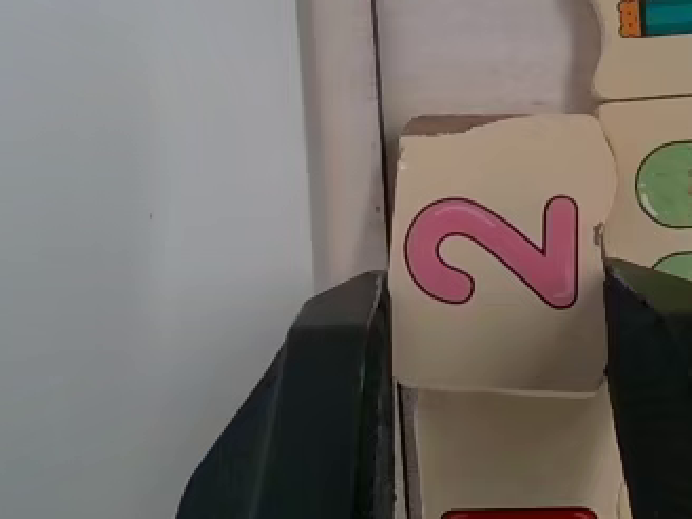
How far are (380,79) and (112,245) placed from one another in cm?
4.7

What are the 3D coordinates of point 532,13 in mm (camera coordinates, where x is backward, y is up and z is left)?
(-107, 33, -25)

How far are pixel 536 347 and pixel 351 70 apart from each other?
0.04 meters

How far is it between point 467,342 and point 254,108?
4.5cm

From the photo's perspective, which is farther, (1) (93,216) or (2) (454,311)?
(1) (93,216)

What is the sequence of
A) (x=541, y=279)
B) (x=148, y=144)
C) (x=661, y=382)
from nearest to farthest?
(x=661, y=382) → (x=541, y=279) → (x=148, y=144)

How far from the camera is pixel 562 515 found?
11.1 centimetres

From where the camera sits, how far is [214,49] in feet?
0.39

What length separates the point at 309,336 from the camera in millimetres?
81

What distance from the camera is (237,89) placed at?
0.12 meters

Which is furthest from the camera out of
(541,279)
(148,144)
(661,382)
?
(148,144)

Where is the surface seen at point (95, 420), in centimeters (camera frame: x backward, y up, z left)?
(-13.0, -2.4, 3.7)

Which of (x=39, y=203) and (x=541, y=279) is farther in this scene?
(x=39, y=203)

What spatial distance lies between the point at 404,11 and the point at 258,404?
0.06 metres

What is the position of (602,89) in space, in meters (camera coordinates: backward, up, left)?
(-0.105, 0.022, -0.033)

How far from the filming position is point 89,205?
0.13 metres

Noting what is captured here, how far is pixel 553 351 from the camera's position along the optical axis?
100 millimetres

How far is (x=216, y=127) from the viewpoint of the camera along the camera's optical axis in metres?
0.12

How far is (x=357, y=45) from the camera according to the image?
0.11 metres

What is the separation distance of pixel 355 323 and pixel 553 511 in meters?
0.05

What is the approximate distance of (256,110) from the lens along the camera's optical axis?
0.388 ft
